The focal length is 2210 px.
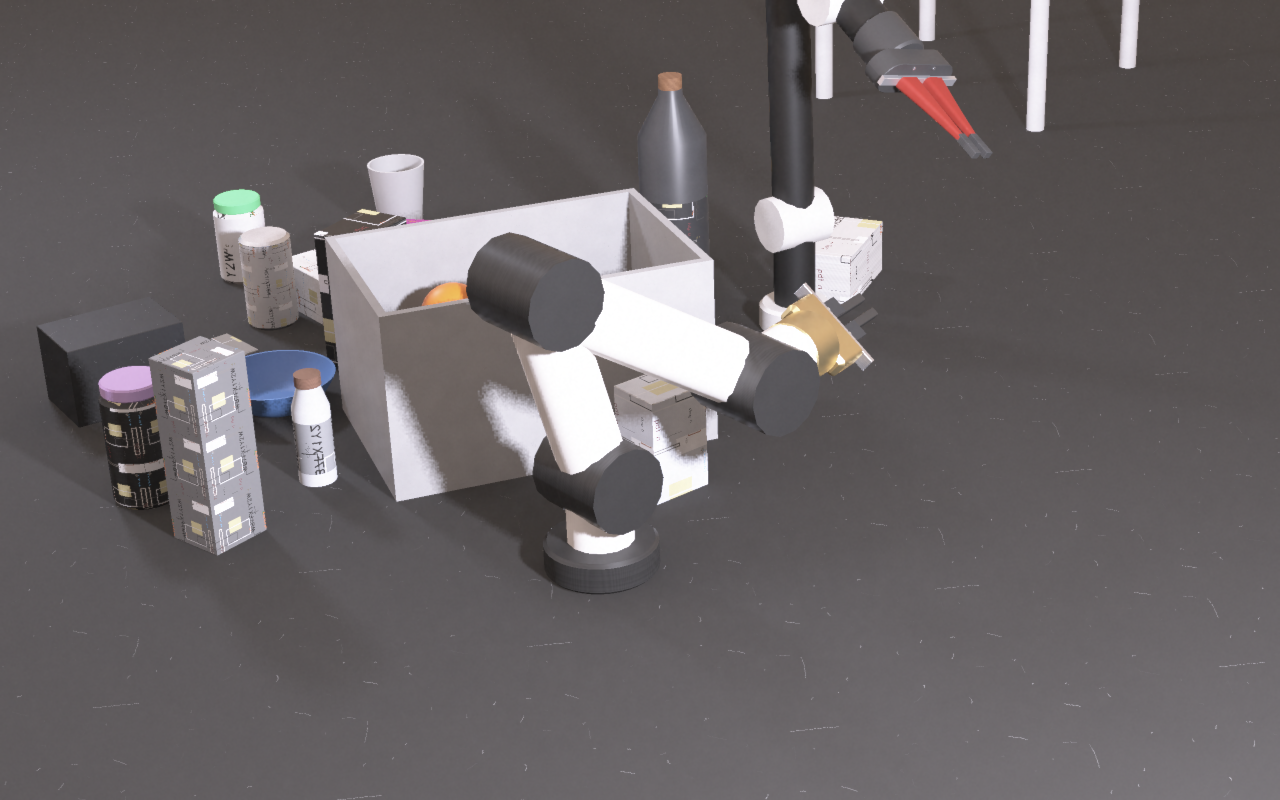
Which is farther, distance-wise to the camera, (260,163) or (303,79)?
(303,79)

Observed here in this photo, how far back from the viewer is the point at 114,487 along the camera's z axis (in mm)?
2430

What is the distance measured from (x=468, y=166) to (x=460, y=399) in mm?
1096

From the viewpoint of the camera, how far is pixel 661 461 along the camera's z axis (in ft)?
7.803

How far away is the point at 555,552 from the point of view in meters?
2.237

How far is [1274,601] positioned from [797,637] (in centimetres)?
47.1

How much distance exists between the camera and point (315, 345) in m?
2.826

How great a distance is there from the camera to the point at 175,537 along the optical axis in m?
2.369

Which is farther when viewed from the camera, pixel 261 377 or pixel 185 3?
pixel 185 3

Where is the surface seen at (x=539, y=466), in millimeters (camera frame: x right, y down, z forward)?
(-101, 67, 2231)

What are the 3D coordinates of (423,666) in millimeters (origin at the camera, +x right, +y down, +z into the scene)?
(-207, 255, 2116)

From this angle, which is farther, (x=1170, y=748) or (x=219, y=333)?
(x=219, y=333)

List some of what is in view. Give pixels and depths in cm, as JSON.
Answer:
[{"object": "bottle", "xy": [312, 430], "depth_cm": 243.7}, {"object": "jar", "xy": [232, 225], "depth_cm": 298.3}]

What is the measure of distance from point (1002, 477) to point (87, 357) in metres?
1.072

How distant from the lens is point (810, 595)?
86.99 inches

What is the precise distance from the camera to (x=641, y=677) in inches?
82.04

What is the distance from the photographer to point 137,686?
2.103 meters

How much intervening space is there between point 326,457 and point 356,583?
0.235 m
